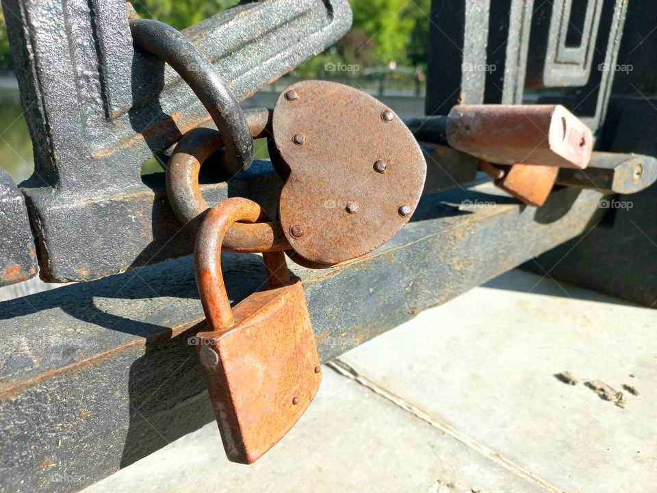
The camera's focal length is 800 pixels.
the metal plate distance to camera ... 273 mm
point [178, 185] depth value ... 266 mm
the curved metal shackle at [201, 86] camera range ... 251 mm
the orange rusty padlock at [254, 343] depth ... 247 mm
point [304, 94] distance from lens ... 283 mm
